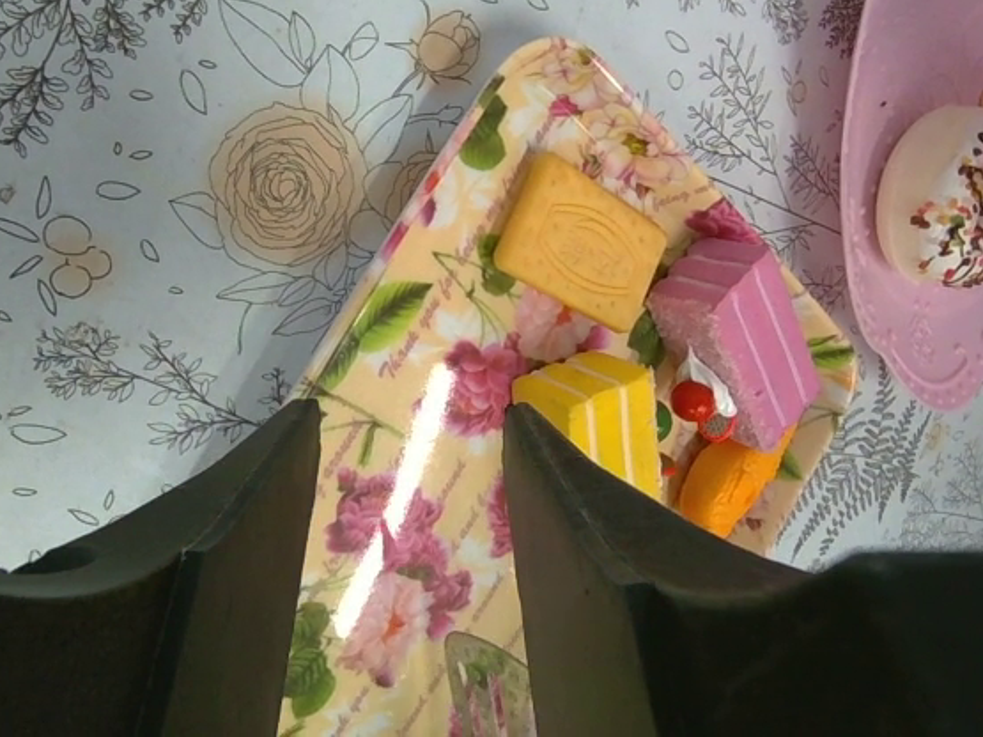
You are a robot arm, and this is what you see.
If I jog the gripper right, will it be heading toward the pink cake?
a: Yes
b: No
a
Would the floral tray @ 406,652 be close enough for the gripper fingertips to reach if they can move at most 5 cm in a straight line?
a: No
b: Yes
a
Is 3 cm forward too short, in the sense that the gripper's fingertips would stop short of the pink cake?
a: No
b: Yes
b
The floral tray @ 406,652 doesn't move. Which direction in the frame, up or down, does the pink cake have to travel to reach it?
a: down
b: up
a
